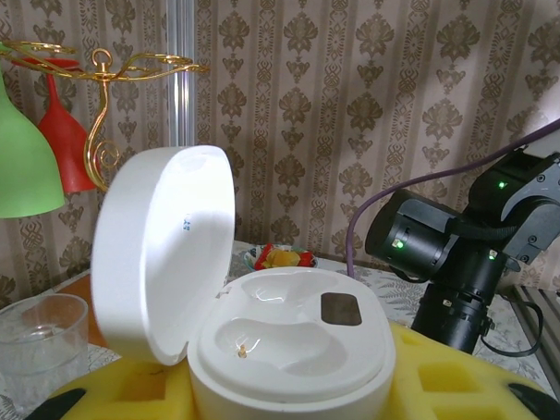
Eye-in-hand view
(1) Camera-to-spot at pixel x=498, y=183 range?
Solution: It's roughly 31.4 cm from the lens.
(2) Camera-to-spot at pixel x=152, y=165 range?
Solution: It's roughly 6.1 cm from the lens.
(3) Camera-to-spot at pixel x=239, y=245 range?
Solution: It's roughly 77.3 cm from the lens.
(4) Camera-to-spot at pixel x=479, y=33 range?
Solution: It's roughly 59.8 cm from the lens.
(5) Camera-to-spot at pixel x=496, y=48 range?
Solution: It's roughly 59.4 cm from the lens.
